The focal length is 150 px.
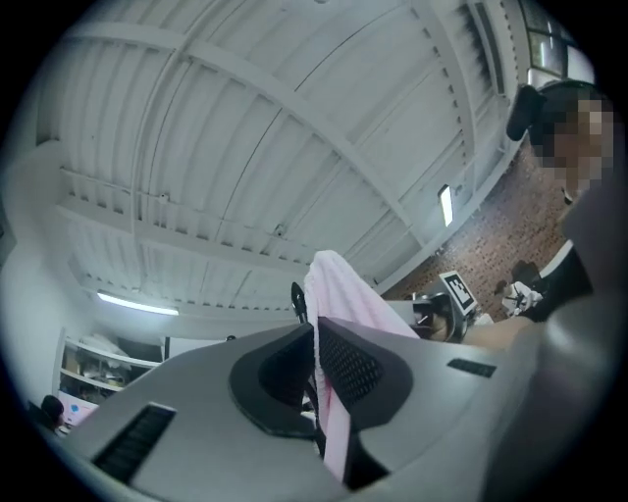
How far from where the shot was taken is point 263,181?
3.817 feet

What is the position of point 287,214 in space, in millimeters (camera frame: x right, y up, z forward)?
(-287, 358, 1486)

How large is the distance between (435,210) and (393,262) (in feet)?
4.548

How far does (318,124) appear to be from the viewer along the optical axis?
0.827 metres

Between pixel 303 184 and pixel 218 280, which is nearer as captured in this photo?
pixel 303 184

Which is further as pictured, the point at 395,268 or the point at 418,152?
the point at 395,268

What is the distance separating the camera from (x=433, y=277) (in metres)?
2.549

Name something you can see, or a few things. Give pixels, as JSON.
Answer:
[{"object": "cloth", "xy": [338, 289]}]

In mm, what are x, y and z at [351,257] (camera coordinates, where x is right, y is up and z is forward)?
(602, -145, 2419)

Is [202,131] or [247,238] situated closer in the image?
[202,131]

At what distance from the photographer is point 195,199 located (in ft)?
3.379

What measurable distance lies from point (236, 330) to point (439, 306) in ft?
10.819

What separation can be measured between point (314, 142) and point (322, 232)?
1.039 m

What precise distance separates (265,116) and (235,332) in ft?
10.976

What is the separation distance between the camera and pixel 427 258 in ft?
8.996

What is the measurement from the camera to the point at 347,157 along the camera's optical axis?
106.6 cm

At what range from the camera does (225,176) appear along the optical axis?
1.014 meters

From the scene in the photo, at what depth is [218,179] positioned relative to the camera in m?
1.007
